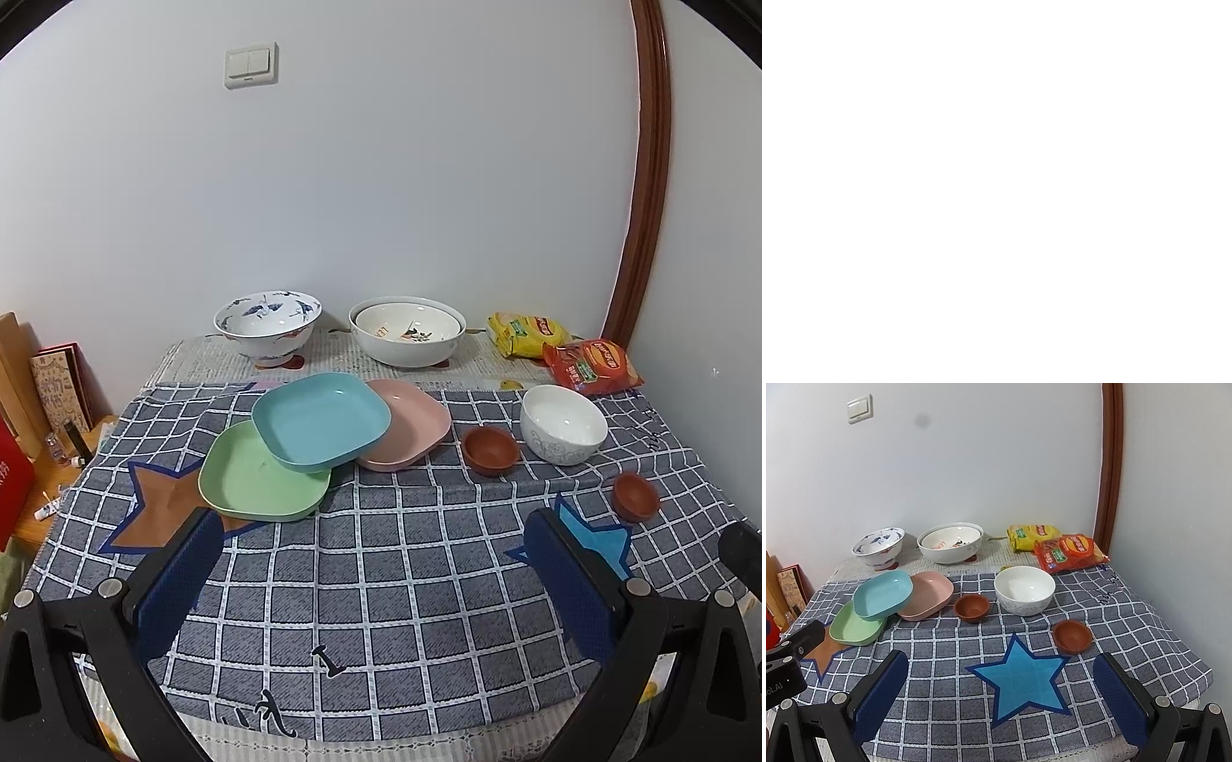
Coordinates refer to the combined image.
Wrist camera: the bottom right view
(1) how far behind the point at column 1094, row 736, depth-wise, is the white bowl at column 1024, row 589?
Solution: about 252 mm
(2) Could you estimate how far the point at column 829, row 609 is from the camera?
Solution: about 429 mm
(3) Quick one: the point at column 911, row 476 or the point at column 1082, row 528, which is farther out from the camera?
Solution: the point at column 1082, row 528
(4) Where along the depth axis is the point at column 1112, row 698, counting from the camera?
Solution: about 79 mm
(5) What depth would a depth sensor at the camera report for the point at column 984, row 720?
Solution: about 257 mm
